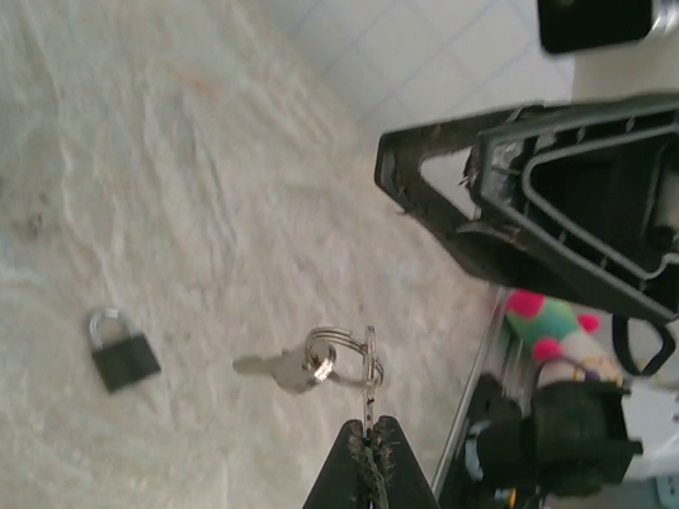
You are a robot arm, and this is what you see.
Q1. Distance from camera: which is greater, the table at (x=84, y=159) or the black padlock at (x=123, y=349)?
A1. the table

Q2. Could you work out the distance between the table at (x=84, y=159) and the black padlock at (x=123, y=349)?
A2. 144 mm

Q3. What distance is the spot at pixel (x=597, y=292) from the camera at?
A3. 135 mm

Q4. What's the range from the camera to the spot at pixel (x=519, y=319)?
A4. 606 mm

